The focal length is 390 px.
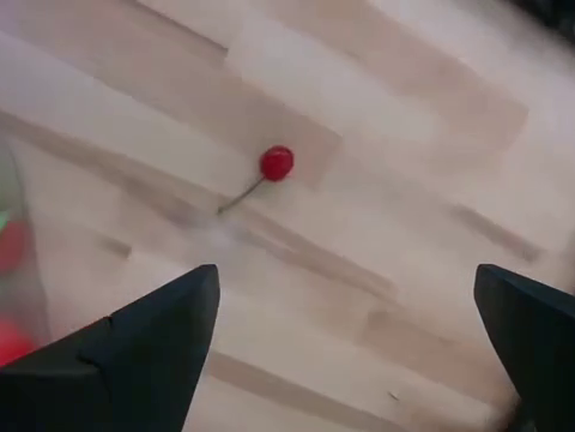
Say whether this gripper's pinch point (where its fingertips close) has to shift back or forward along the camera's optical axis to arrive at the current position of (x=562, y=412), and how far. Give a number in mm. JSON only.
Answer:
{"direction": "back", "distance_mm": 36}

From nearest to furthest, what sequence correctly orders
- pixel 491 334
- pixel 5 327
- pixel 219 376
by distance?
1. pixel 491 334
2. pixel 5 327
3. pixel 219 376

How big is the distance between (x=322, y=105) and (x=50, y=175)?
0.603 feet

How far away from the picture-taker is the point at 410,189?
0.917 ft

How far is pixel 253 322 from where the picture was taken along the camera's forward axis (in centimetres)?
28.6

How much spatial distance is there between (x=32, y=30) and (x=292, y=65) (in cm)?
16.1

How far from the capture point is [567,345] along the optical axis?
0.07 m

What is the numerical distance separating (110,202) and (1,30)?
119 millimetres

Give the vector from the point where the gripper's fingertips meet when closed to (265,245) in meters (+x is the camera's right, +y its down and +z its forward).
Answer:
(-0.035, 0.003, 0.171)

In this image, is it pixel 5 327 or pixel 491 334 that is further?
pixel 5 327

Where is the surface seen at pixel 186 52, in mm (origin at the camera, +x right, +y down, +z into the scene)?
(-65, -106, 258)

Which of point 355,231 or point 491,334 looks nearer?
point 491,334

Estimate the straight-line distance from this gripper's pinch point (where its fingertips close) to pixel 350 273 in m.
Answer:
0.18

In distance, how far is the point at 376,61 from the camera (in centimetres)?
26.6

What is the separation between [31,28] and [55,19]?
0.01 meters

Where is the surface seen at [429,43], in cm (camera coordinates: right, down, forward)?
(10.1, -12.2, 26.6)

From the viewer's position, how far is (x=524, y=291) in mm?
83

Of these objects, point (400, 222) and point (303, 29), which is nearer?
point (303, 29)

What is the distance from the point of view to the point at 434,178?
0.28 metres

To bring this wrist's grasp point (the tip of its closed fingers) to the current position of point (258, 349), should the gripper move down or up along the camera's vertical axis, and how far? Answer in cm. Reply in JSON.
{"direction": "down", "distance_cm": 8.0}

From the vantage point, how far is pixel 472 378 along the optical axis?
0.30 meters

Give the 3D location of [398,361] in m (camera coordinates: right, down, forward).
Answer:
(0.086, 0.113, 0.296)

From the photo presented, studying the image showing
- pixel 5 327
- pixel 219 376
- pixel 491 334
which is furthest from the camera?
pixel 219 376

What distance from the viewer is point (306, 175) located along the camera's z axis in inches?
10.78

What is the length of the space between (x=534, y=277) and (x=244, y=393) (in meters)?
0.24

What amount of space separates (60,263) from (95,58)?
0.14 meters

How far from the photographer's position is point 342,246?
0.28m
